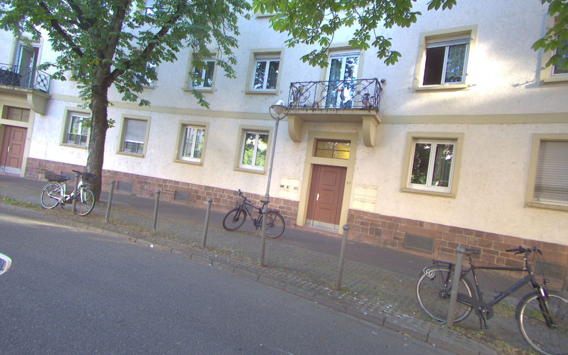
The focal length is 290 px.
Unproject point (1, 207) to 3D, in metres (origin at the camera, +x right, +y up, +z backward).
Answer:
(-7.39, -0.55, -7.59)

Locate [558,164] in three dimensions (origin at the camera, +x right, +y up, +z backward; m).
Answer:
(6.66, 0.50, -7.13)

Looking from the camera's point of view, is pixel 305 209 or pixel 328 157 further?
pixel 328 157

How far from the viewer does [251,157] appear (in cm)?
1217

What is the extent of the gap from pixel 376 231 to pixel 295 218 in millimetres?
2856

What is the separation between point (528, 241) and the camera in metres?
7.18

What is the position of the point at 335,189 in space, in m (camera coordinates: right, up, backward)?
(1.77, -0.13, -10.27)

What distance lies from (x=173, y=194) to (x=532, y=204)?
12149mm

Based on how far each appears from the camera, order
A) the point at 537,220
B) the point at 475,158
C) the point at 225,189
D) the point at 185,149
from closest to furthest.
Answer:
the point at 537,220 < the point at 475,158 < the point at 225,189 < the point at 185,149

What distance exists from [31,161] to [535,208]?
19448 mm

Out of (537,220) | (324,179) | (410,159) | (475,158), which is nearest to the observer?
(537,220)

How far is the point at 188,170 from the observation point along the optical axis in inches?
492

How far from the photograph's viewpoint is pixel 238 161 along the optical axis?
38.4 ft

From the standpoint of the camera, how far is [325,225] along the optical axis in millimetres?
10304

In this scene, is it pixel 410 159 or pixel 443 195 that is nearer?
pixel 443 195

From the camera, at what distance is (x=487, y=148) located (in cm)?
788

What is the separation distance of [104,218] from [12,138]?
36.8 feet

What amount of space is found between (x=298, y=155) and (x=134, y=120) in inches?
321

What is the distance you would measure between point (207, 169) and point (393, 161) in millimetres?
7292

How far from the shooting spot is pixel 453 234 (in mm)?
8078

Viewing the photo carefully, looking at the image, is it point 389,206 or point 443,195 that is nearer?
point 443,195

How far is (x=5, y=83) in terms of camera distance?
43.3 ft

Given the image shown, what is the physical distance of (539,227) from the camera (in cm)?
712
